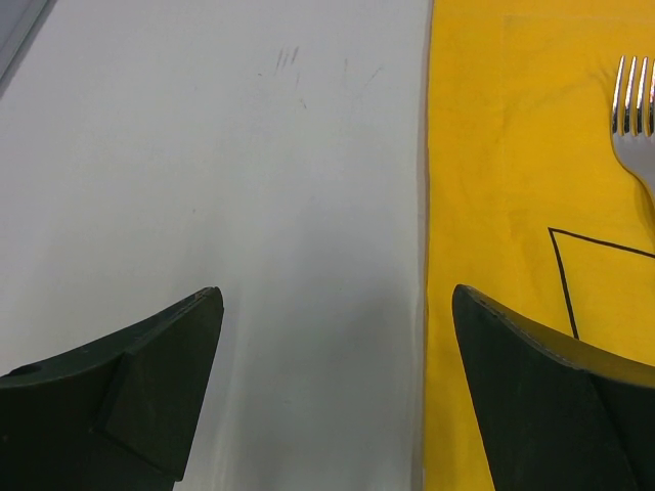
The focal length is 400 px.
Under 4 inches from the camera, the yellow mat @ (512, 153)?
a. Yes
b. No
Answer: b.
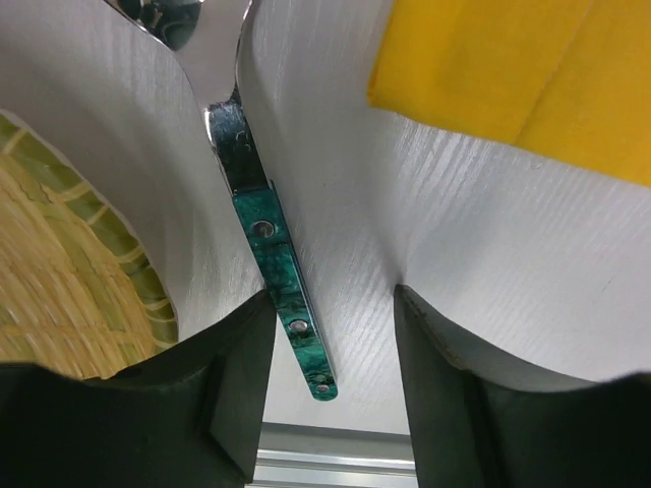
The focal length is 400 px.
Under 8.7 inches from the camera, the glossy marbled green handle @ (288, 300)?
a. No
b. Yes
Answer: b.
